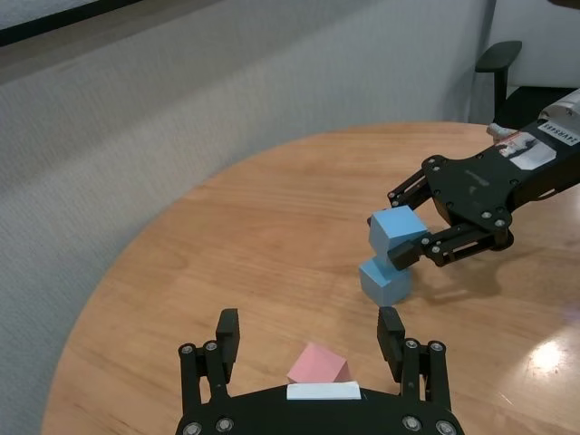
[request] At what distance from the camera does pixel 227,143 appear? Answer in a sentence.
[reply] Relative to the camera, pixel 227,143 sits at a depth of 55.4 centimetres.
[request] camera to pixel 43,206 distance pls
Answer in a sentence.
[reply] Along the camera's viewing axis, pixel 43,206 is 39.1 centimetres out.
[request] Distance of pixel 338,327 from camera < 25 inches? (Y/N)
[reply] Y
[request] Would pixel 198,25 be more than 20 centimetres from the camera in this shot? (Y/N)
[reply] Y
